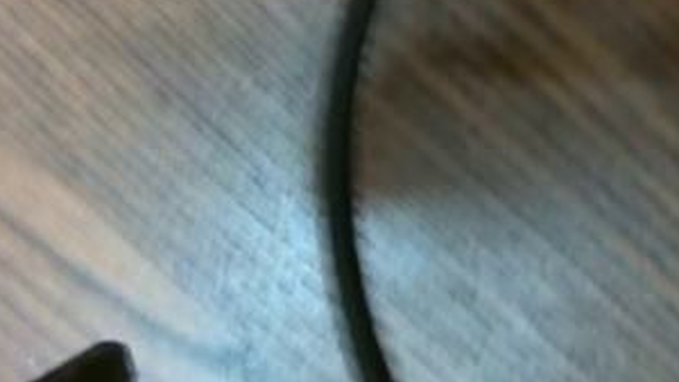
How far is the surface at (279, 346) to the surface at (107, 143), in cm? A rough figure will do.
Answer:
5 cm
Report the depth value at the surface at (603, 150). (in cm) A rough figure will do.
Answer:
10 cm
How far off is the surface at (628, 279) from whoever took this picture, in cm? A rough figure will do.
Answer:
11 cm
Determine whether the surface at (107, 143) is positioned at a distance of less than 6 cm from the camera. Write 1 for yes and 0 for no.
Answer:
0
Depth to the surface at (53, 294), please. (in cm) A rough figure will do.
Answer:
15 cm
